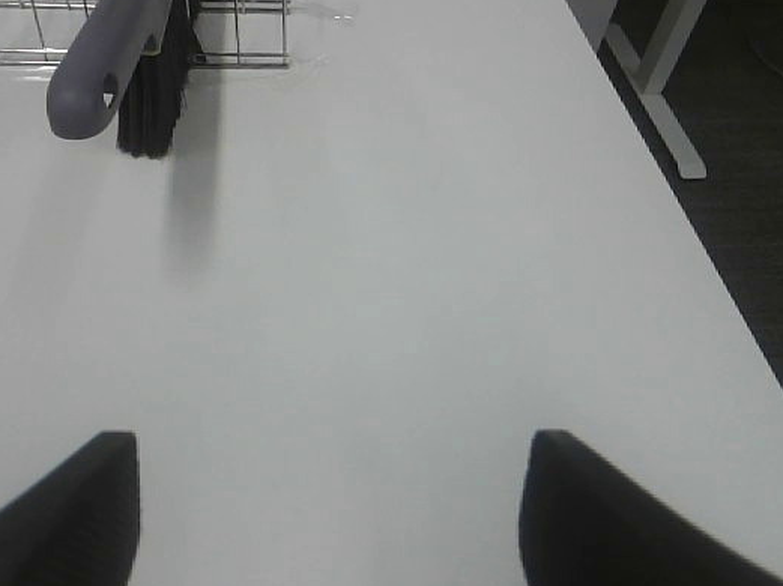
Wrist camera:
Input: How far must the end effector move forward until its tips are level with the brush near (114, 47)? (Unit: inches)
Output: 9.8 in.
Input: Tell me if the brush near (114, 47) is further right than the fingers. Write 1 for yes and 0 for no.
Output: 0
